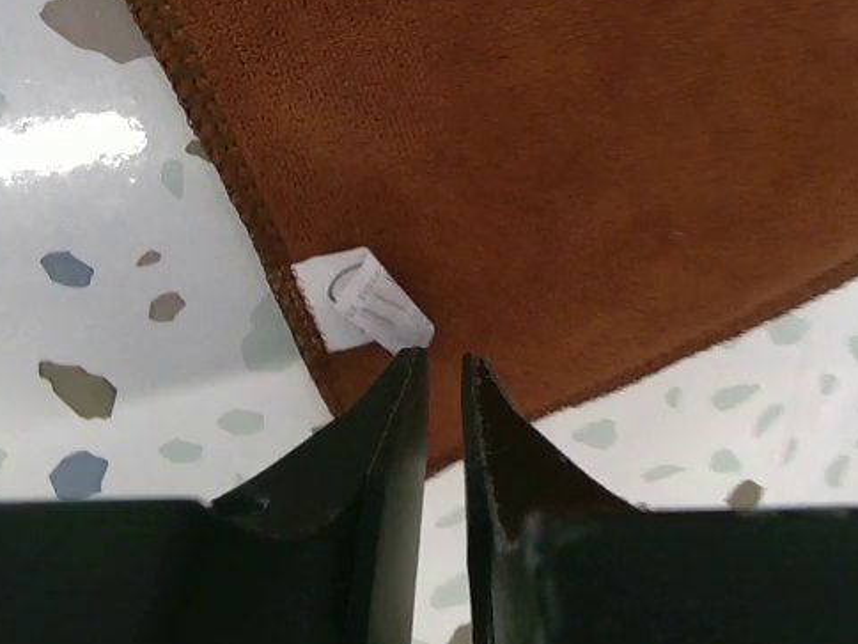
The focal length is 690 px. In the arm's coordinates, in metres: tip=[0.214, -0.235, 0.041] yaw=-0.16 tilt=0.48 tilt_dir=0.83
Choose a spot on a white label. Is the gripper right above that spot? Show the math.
White label: at (357, 302)
Spot straight below the gripper: (425, 323)
Offset right in the picture: about -0.016 m
Offset up in the picture: about 0.009 m
Picture right, in the arm's axes = (cos(yaw), sin(yaw)) = (cos(-0.16), sin(-0.16)) = (0.987, -0.159)
Picture up, in the arm's axes = (-sin(yaw), cos(yaw)) = (0.159, 0.987)
Move = offset right * picture right + offset up * picture up = -0.016 * (0.987, -0.159) + 0.009 * (0.159, 0.987) = (-0.014, 0.011) m
New position = tip + move = (0.214, -0.235) + (-0.014, 0.011) = (0.200, -0.224) m
Distance to move = sqrt((-0.014)^2 + 0.011^2) = 0.018 m
Lined up (within 0.02 m)? 0.018 < 0.02, so yes
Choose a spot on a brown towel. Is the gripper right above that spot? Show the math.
Brown towel: at (630, 80)
Spot straight below the gripper: (425, 323)
Offset right in the picture: about 0.047 m
Offset up in the picture: about 0.054 m
Picture right, in the arm's axes = (cos(yaw), sin(yaw)) = (cos(-0.16), sin(-0.16)) = (0.987, -0.159)
Picture up, in the arm's axes = (-sin(yaw), cos(yaw)) = (0.159, 0.987)
Move = offset right * picture right + offset up * picture up = 0.047 * (0.987, -0.159) + 0.054 * (0.159, 0.987) = (0.055, 0.046) m
New position = tip + move = (0.214, -0.235) + (0.055, 0.046) = (0.269, -0.189) m
Distance to move = sqrt(0.055^2 + 0.046^2) = 0.072 m
Lined up (within 0.02 m)? 0.072 >= 0.02, so no
